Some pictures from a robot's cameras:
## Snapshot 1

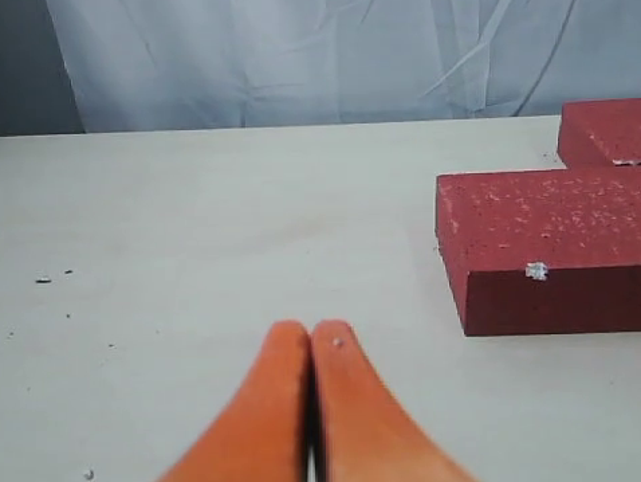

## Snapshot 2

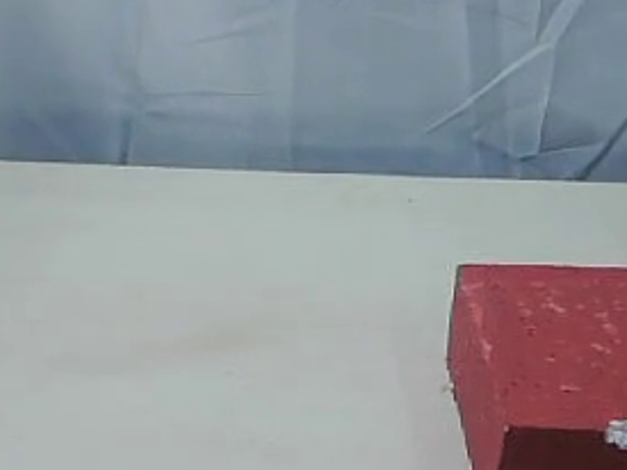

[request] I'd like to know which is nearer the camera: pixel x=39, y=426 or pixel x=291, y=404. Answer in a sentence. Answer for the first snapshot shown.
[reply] Pretty sure it's pixel x=291, y=404.
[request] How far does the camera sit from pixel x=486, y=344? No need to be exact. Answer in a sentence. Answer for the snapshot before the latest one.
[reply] The depth is 407 millimeters.
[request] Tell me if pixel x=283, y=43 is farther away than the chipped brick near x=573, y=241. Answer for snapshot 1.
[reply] yes
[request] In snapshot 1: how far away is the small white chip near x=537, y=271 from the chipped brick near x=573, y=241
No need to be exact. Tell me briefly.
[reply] Approximately 37 millimeters.
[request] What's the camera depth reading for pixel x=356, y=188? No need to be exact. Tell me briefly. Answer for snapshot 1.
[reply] Around 574 millimeters.
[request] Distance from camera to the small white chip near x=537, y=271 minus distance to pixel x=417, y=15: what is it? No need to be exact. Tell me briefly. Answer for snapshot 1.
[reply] Looks like -252 millimeters.
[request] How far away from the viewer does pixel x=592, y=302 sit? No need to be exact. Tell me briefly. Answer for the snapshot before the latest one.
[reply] 399 millimeters.
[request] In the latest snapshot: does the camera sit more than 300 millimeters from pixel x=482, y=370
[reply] yes
